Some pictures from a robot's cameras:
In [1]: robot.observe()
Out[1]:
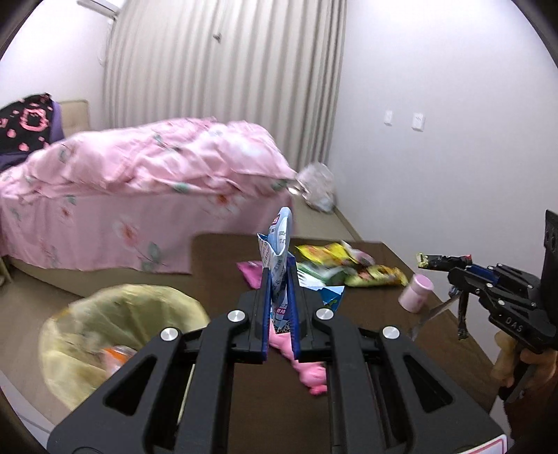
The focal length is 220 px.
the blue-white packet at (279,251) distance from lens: 0.12 metres.
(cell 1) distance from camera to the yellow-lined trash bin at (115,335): 0.25 metres.
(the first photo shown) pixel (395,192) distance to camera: 1.15 metres.
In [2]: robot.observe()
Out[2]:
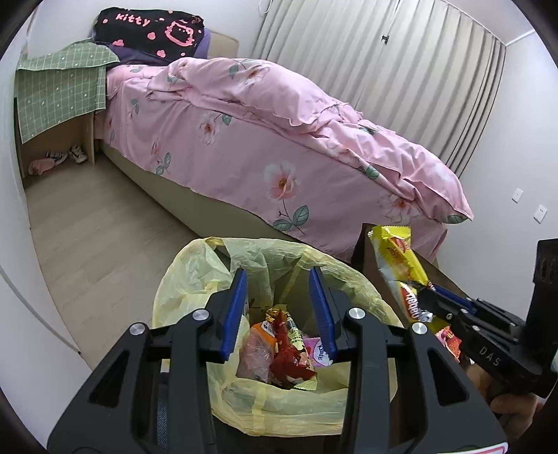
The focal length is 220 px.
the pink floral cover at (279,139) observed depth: 0.54 metres.
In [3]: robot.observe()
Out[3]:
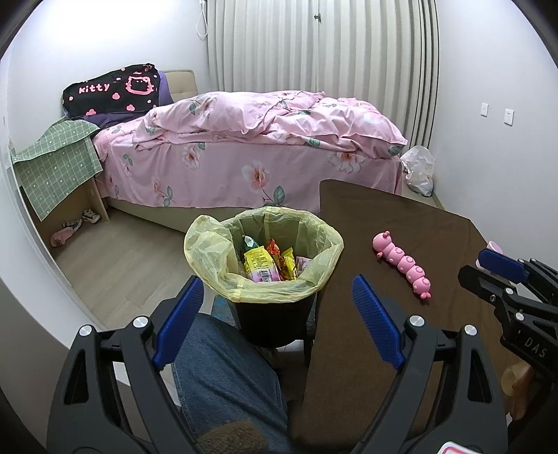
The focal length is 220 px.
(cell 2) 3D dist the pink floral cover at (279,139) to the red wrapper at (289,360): 0.50 metres.
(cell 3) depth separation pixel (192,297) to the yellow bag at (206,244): 0.21 metres.
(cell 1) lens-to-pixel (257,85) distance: 1.89 metres.
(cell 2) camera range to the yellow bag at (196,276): 0.17 metres.
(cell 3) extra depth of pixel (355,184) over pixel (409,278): 0.29 metres.
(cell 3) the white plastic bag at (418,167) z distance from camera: 1.55 metres.
